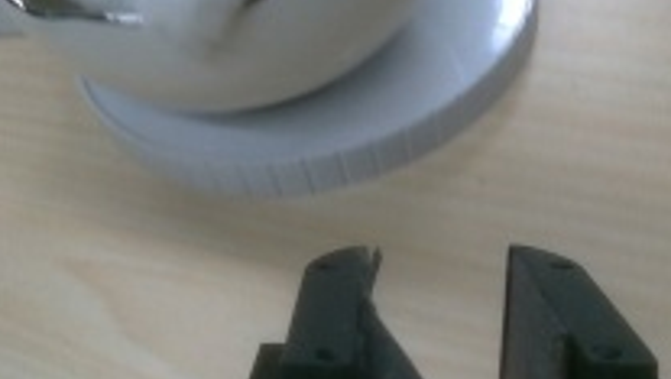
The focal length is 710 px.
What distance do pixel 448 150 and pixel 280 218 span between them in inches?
2.20

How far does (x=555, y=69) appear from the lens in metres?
0.231

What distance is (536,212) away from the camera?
7.85 inches

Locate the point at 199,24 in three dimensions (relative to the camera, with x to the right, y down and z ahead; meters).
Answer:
(-0.029, -0.035, 0.158)

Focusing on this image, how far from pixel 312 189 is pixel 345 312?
0.437ft

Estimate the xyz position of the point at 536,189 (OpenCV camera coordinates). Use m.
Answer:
(0.059, 0.000, 0.204)

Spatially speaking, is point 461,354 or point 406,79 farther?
point 406,79

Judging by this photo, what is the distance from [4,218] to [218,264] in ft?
0.264

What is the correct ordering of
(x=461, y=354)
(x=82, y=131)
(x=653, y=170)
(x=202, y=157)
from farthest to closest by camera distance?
(x=82, y=131)
(x=202, y=157)
(x=653, y=170)
(x=461, y=354)

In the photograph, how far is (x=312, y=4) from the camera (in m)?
0.170

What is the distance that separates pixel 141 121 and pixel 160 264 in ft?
0.162

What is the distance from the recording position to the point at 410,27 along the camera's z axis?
234 millimetres

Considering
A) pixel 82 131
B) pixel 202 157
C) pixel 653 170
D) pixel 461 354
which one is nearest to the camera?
pixel 461 354

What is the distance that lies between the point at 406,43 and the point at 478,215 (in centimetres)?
6.3

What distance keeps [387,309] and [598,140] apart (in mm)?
83

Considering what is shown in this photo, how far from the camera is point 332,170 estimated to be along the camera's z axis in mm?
214

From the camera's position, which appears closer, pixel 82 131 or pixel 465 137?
pixel 465 137

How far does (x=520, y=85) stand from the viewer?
22.9cm

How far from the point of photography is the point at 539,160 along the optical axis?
210 millimetres

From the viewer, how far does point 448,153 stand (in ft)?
0.717

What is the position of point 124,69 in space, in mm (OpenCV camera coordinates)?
(-53, -30, 183)

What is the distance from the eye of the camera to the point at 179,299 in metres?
0.205

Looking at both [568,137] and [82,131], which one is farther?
[82,131]
